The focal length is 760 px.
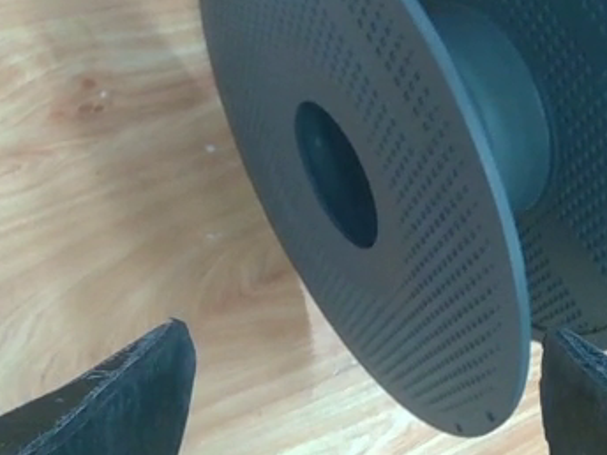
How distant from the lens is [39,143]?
334mm

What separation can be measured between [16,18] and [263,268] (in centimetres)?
15.0

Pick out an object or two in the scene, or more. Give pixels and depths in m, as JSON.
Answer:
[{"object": "empty dark grey spool", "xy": [438, 156], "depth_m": 0.184}]

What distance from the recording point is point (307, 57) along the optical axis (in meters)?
0.229

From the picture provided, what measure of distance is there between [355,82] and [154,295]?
170 mm

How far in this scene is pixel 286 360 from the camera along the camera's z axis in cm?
35.6

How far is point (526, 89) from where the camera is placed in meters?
0.241

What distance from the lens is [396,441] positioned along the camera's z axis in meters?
0.367

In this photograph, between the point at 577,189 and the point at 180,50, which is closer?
the point at 577,189

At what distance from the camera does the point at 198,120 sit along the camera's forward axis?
0.353 metres

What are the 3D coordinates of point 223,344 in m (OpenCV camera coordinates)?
(-0.036, 0.053, 0.348)

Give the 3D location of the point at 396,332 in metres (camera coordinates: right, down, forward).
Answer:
(0.032, 0.035, 0.255)

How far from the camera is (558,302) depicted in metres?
0.273

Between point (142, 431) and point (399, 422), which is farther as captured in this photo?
point (399, 422)

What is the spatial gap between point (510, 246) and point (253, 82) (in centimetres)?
13.6

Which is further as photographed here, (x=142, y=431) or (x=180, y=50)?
(x=180, y=50)

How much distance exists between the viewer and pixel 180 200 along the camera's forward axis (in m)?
0.348

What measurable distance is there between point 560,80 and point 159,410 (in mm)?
162
